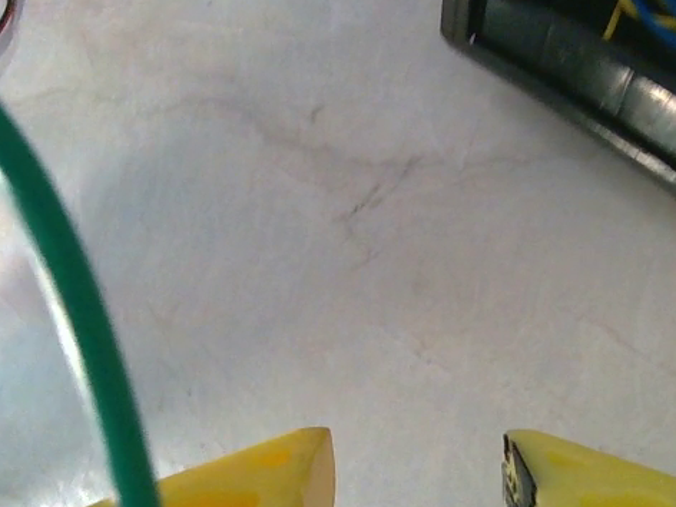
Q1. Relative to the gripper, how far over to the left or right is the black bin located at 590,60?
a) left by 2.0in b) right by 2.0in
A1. b) right by 2.0in

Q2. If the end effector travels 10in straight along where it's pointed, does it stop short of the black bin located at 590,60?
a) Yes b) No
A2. b) No

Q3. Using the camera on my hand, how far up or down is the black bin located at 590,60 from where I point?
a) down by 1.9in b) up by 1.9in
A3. b) up by 1.9in

